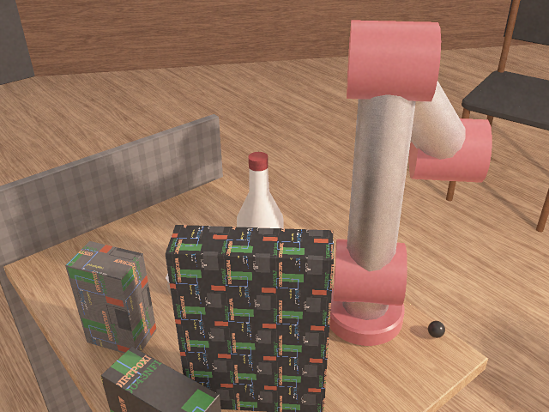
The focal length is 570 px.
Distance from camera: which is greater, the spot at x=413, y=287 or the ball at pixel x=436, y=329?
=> the spot at x=413, y=287
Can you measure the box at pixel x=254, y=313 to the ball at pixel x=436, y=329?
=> about 36.8cm
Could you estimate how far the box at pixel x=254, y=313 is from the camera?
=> about 73.3cm
